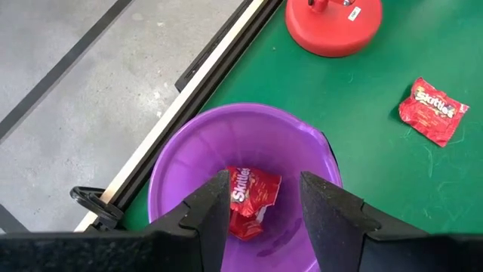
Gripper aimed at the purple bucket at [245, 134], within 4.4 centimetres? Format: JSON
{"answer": true}

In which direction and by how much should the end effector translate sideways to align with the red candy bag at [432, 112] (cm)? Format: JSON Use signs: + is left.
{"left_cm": -25.9}

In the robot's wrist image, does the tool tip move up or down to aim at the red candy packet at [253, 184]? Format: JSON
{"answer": "down"}

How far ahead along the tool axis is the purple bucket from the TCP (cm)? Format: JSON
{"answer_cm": 15.6}

